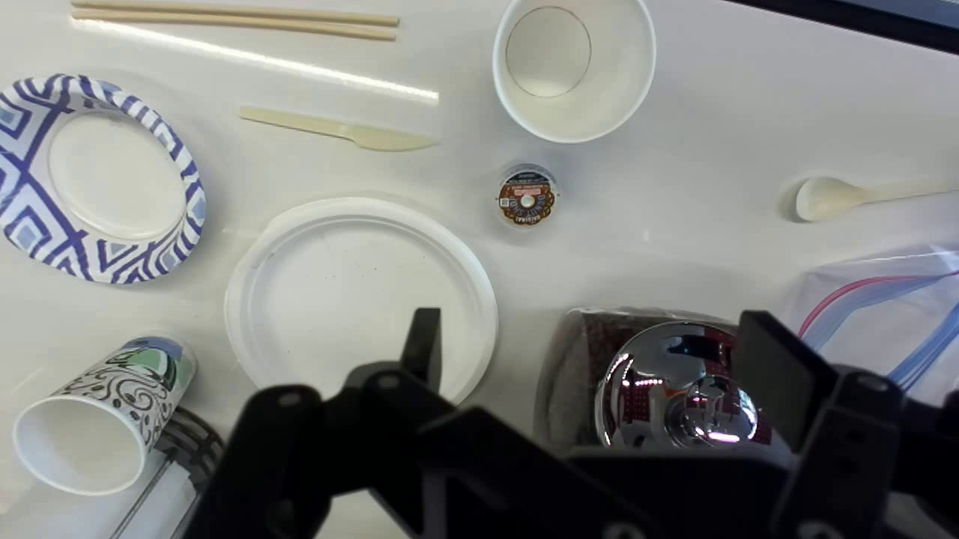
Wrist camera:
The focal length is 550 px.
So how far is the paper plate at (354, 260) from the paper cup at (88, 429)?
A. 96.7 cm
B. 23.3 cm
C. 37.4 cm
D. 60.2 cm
B.
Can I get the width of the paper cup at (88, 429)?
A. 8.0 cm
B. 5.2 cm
A.
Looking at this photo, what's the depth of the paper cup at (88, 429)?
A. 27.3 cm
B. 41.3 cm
B.
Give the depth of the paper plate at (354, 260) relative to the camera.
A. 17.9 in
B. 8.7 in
A.
